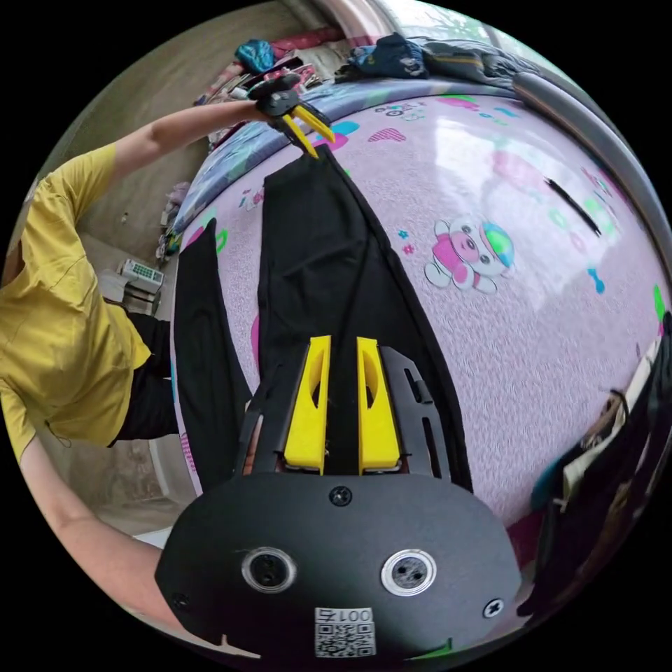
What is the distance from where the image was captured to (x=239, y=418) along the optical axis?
0.917 ft

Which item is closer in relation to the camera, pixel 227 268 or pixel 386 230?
pixel 386 230

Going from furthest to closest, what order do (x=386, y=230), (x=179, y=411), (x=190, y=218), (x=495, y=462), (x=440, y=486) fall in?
(x=190, y=218), (x=179, y=411), (x=386, y=230), (x=495, y=462), (x=440, y=486)

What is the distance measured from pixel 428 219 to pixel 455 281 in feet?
0.356

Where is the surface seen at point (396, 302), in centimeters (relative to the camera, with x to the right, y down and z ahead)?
(7.2, -4.9, 23.4)

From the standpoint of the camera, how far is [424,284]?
0.750 feet

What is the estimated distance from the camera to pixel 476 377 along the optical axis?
0.618 feet

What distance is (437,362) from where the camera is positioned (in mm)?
204

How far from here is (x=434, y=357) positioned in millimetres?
206

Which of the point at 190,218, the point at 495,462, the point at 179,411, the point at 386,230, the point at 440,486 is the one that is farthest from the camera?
the point at 190,218

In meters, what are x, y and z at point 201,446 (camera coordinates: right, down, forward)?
(-0.283, 0.217, 0.318)

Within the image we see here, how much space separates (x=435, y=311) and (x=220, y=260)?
0.481 m

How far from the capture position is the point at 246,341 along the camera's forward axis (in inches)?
12.57

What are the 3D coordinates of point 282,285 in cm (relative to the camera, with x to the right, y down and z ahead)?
(-9.0, -9.1, 30.5)

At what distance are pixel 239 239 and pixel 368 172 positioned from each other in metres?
0.322

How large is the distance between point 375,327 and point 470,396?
5.43 inches

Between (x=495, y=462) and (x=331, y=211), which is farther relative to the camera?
(x=331, y=211)

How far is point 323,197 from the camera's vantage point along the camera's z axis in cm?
32.0

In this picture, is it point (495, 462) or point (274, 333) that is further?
point (274, 333)

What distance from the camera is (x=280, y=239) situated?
13.12 inches

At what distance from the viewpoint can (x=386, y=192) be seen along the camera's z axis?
10.79 inches

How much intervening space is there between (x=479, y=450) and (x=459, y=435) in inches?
1.36

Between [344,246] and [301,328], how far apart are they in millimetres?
140
